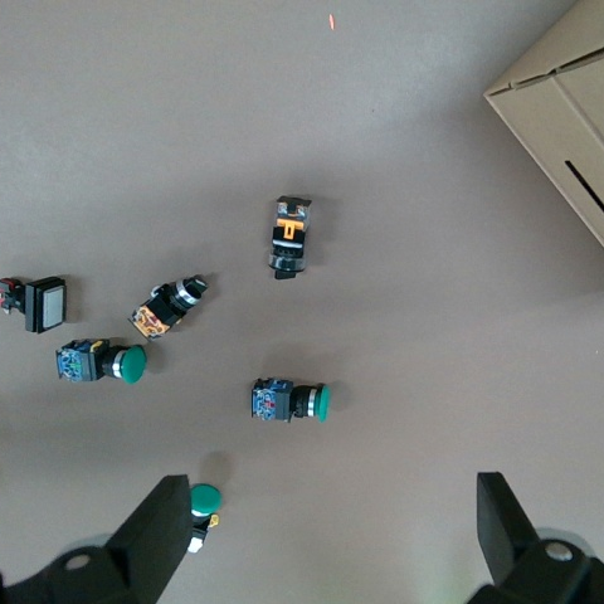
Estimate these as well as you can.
Are the gripper fingertips closer than 10 in to the green-capped push buttons near x=288, y=399?
1: Yes
2: No

2

